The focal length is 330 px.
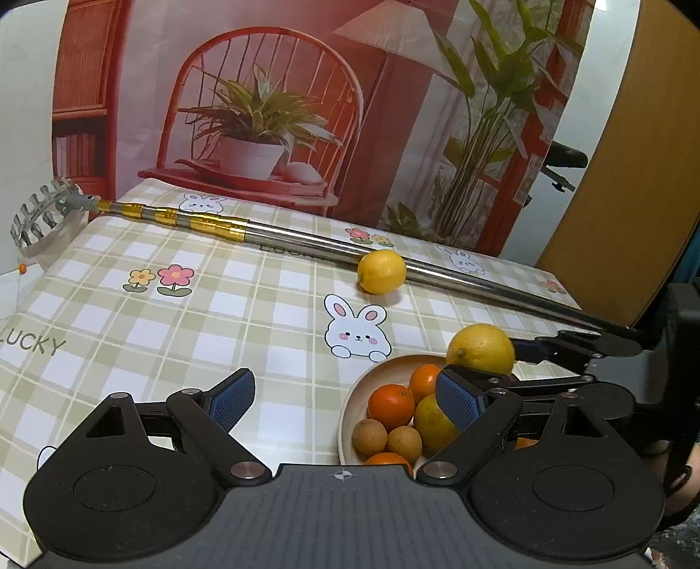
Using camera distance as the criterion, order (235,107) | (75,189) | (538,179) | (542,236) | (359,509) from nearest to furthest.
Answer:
(359,509) → (75,189) → (235,107) → (538,179) → (542,236)

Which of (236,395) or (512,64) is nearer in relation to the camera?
(236,395)

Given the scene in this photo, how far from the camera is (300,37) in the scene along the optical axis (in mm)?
483

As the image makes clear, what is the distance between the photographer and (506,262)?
64.4 cm

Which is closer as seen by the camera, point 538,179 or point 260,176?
point 260,176

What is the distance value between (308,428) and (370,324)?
150mm

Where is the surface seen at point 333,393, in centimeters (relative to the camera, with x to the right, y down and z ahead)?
(-0.9, 8.3, 27.4)

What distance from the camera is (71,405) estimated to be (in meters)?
0.18

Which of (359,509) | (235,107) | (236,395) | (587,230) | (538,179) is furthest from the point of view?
(538,179)

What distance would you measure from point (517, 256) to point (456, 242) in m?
0.49

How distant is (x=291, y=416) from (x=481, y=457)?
203 millimetres

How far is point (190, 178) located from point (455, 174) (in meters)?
0.61

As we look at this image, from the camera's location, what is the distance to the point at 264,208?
0.52 metres

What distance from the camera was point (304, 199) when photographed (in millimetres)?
718

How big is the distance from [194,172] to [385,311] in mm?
534

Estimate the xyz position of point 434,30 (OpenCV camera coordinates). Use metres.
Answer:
(0.187, -0.549, 0.493)

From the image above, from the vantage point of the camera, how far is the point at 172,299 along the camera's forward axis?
0.984 feet

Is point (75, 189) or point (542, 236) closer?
point (75, 189)

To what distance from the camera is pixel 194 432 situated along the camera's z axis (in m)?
0.07

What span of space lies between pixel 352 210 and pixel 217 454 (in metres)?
0.74

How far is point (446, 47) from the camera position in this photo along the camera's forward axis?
0.52 m

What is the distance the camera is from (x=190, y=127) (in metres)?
0.56

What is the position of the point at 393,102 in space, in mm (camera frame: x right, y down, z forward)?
(104, -407, 599)
